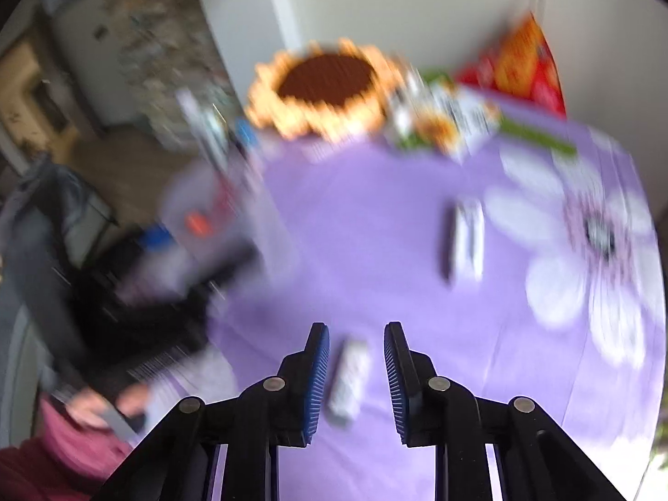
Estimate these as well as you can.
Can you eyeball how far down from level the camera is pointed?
57 deg
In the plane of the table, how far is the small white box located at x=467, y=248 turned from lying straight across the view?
76 deg
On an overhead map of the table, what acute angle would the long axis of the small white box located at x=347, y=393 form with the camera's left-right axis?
73 deg
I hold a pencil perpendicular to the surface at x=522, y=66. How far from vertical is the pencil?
51 deg
